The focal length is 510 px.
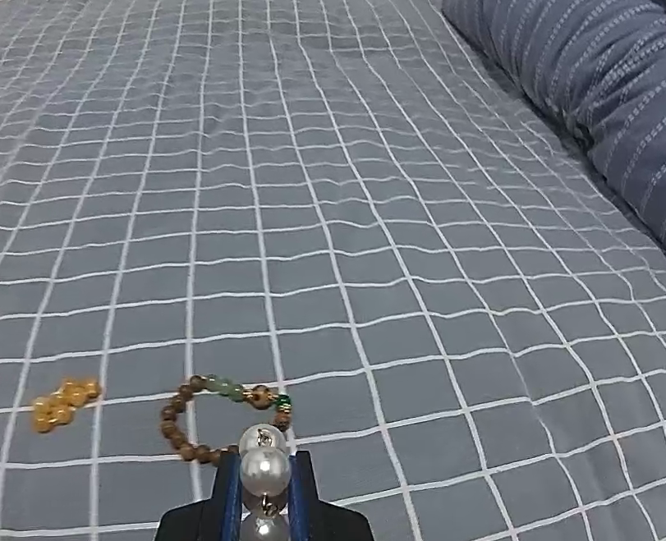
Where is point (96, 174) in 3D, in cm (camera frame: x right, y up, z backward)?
(-21.2, 9.4, -42.3)

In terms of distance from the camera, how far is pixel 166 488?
207 mm

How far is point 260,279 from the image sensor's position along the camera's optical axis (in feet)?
1.080

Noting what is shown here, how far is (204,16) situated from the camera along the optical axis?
0.760 m

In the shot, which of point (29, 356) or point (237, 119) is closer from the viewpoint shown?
point (29, 356)

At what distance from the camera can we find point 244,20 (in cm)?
76.7

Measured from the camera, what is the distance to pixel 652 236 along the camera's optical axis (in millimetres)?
464

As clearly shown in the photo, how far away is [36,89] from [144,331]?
0.503 m

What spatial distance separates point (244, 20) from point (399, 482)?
768 mm

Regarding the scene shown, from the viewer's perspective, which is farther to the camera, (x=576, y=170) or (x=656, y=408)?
(x=576, y=170)

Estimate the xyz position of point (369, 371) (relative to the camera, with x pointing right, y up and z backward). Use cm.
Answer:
(2.1, -5.5, -27.7)

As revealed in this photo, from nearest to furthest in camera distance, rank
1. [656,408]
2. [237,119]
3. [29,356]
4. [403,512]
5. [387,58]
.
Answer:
[403,512] → [29,356] → [656,408] → [237,119] → [387,58]

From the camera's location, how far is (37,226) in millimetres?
354

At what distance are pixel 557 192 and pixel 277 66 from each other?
409 mm

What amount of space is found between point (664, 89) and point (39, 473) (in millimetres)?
606

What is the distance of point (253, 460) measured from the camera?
0.342ft

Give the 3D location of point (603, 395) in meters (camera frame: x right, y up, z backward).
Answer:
(0.174, -0.071, -0.281)

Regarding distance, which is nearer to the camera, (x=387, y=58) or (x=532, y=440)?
(x=532, y=440)

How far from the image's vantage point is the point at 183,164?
0.449 meters

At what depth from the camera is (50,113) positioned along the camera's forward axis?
1.695 feet

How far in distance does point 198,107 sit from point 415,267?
340mm

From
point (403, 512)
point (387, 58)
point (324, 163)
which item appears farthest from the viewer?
point (387, 58)

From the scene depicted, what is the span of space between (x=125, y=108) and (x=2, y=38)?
0.433 metres
